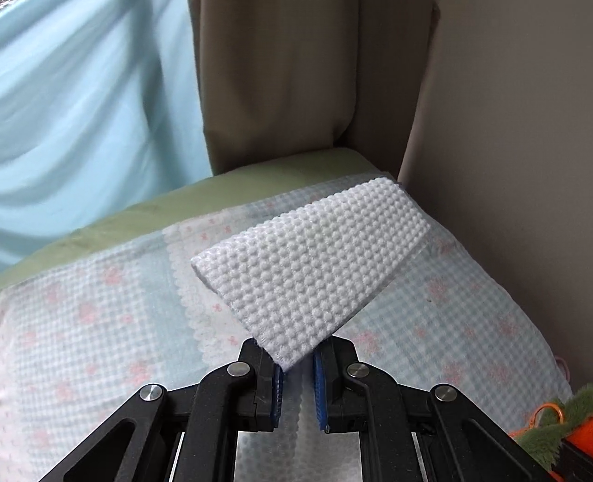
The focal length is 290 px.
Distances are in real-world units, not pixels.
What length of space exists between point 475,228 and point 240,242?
749 millimetres

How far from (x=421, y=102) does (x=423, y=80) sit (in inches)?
2.60

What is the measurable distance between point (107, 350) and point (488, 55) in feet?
3.132

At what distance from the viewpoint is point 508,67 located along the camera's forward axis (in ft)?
1.294

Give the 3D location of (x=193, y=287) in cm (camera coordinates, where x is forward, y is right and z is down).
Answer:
(46.5, -17.7, 8.0)

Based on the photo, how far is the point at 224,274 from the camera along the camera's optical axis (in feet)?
0.318

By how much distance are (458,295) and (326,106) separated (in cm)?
50.6

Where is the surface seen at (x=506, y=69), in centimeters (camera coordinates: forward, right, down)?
(40.3, 45.0, -37.0)

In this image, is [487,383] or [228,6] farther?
[228,6]

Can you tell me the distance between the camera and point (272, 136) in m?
0.662

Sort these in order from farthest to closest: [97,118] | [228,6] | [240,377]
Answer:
1. [97,118]
2. [228,6]
3. [240,377]

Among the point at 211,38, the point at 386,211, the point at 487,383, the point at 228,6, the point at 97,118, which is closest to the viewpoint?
the point at 386,211

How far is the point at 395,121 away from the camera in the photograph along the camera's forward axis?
719 mm

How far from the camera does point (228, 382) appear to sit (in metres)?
0.068

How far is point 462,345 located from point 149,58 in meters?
0.927

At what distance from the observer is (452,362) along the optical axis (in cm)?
38.2

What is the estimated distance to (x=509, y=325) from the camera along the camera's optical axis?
16.20 inches

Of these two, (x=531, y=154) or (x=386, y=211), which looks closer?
(x=386, y=211)

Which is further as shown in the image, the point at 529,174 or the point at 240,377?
the point at 529,174

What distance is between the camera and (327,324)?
9.4 cm

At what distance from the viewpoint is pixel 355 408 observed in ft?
0.212

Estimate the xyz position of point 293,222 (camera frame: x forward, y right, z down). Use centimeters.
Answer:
(11.3, -0.1, -0.8)

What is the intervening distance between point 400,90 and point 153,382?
840 millimetres
